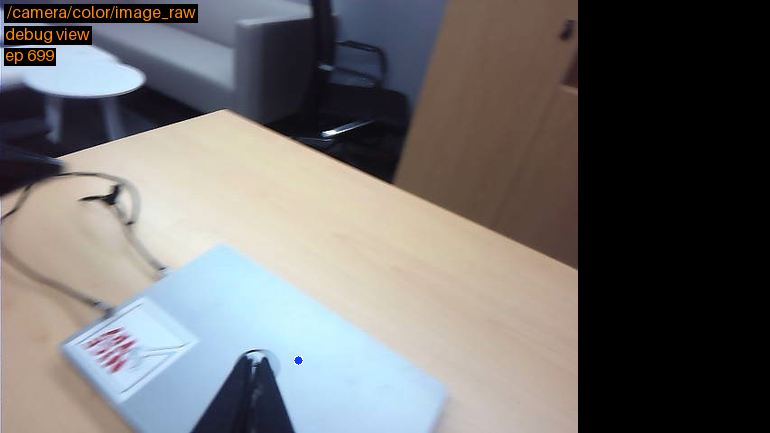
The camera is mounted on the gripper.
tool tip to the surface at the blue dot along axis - 22.2 cm
